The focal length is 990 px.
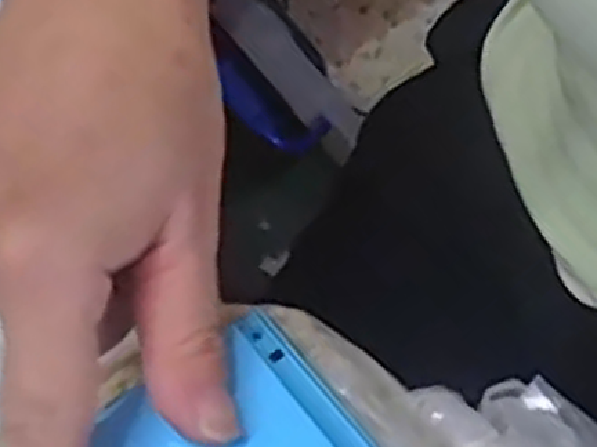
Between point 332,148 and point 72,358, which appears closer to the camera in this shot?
point 72,358

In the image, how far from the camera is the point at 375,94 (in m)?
0.993

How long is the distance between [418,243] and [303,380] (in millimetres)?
254

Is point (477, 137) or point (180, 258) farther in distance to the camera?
point (477, 137)

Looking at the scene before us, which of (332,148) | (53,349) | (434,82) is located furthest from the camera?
(332,148)

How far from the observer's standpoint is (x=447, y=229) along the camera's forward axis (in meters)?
0.518

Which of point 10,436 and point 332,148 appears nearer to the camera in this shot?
point 10,436

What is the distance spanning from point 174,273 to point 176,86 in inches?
1.82

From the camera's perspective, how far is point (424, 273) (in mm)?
514

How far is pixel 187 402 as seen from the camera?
0.244 metres

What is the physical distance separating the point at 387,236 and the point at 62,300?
0.310 metres

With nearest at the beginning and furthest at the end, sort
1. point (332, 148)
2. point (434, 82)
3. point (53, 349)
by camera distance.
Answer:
point (53, 349), point (434, 82), point (332, 148)

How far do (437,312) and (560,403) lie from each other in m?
0.249

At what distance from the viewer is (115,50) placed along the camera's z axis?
23.9 cm

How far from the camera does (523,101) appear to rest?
406 millimetres

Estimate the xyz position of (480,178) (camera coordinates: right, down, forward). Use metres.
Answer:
(0.097, -0.024, 0.519)

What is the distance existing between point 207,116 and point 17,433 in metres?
0.087

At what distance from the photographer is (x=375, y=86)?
99.1 centimetres

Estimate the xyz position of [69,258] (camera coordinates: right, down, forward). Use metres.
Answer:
(-0.050, 0.007, 0.222)

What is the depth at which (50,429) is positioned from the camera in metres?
0.229

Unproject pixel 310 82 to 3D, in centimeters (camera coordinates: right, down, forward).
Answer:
(1.0, -11.2, 77.4)

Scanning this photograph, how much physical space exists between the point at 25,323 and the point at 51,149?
3.9cm

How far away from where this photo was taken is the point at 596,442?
262 mm
